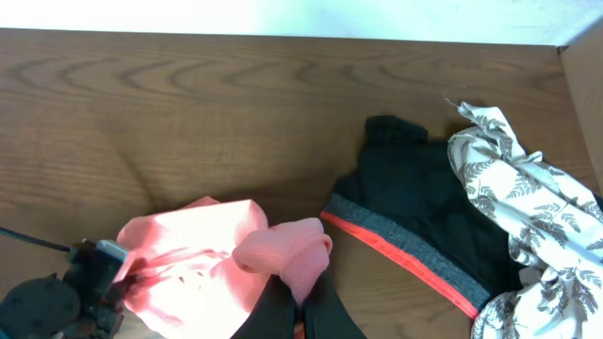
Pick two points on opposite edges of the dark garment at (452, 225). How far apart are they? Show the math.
Physical span ≈ 30.8 cm
Opposite edges: (358, 161), (517, 269)
Span in pixels = sqrt((517 - 358)^2 + (269 - 161)^2) = 192 px
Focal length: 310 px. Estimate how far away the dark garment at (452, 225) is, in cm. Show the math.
Depth = focal length * physical span / span in pixels = 310 * 30.8 / 192 = 49.7 cm
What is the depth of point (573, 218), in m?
0.399
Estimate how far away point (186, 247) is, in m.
0.447
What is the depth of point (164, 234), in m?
0.447
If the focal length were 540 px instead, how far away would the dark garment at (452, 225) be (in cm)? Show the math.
Depth = focal length * physical span / span in pixels = 540 * 30.8 / 192 = 86.6 cm
